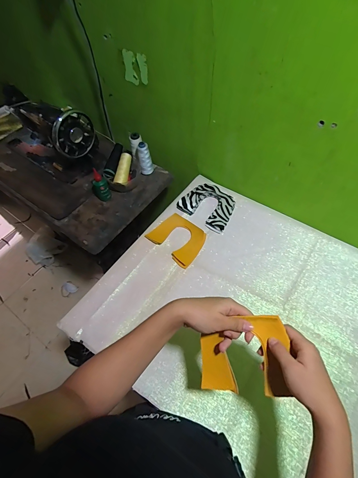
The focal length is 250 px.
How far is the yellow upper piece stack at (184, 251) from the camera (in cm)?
71.6
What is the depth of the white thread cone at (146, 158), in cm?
84.8
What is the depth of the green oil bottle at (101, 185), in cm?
79.3
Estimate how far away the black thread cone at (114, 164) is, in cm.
83.5
